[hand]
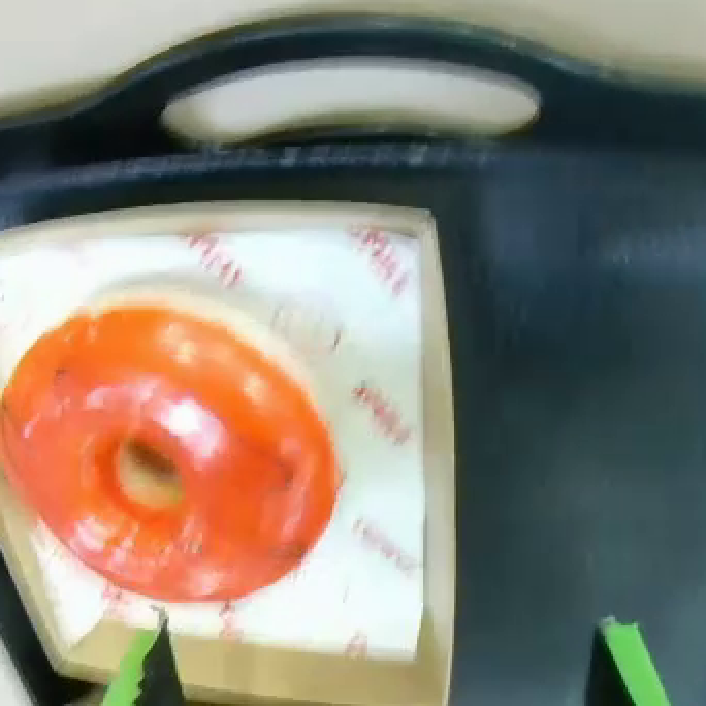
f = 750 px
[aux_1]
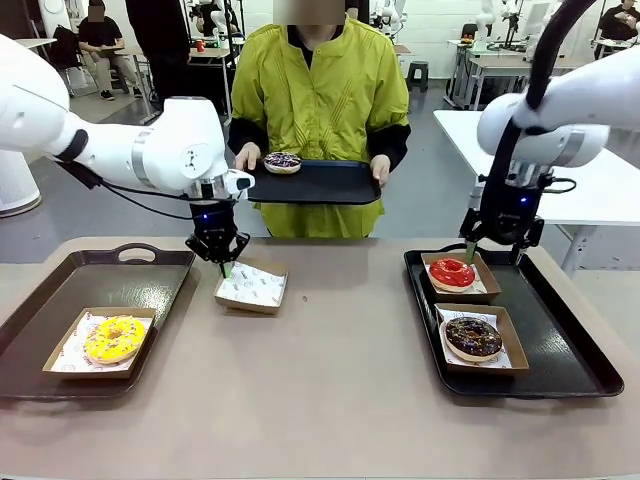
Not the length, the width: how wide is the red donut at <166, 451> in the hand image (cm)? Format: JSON {"value_cm": 8.9}
